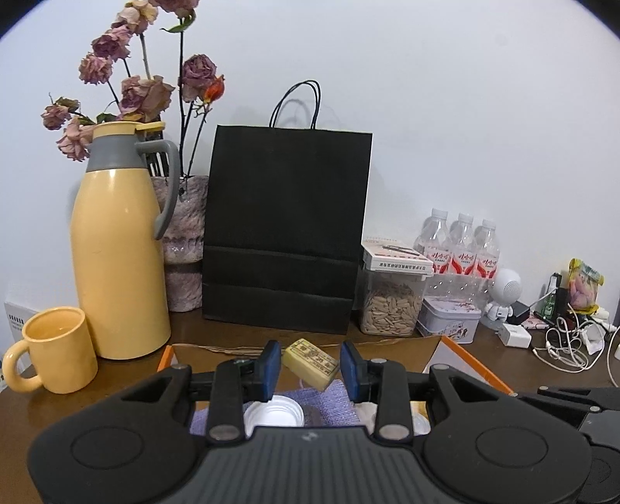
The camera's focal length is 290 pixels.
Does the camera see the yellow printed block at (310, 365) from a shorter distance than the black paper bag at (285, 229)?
Yes

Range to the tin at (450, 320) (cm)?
Roughly 45.0 cm

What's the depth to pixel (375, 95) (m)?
Roughly 0.460 m

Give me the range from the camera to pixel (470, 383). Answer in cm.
Roughly 8.2 cm

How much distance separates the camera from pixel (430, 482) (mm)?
Roughly 42 mm

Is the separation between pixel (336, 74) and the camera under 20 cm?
No

